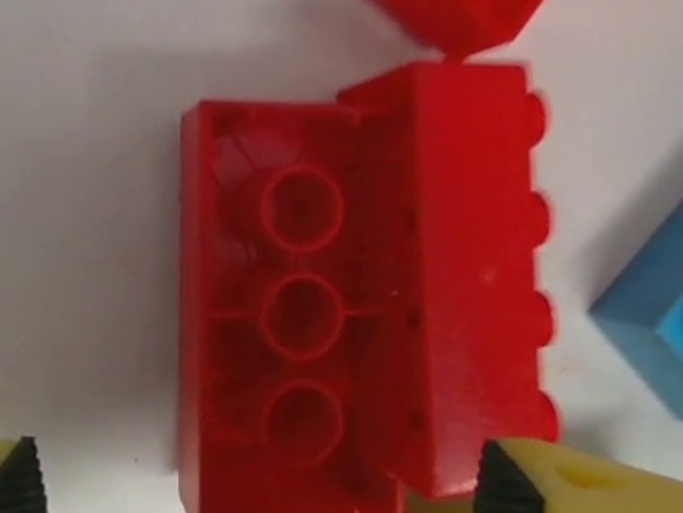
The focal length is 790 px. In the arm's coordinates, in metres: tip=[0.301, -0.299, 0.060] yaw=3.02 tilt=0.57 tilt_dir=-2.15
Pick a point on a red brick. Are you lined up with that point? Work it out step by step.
Red brick: pixel (365, 309)
Spot straight below the gripper: (219, 438)
Gap right in the image ≈ 0.023 m
Gap up in the image ≈ 0.018 m
Image right, in the arm's axes = (cos(yaw), sin(yaw)) = (cos(3.02), sin(3.02)) = (-0.993, 0.121)
Image up, in the arm's axes = (-sin(yaw), cos(yaw)) = (-0.121, -0.993)
Move = gap right · image right + gap up · image up = 0.023 · (-0.993, 0.121) + 0.018 · (-0.121, -0.993) = (-0.025, -0.015) m
Goal = tip + move = (0.301, -0.299) + (-0.025, -0.015) = (0.276, -0.314) m
Length of the move = √((-0.025)² + (-0.015)²) = 0.029 m
Lined up (within 0.02 m)? 0.029 ≥ 0.02, so no
